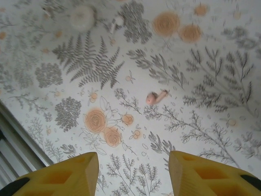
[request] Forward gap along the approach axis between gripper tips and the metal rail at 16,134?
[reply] roughly 7.7 in
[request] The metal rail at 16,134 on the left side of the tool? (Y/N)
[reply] Y
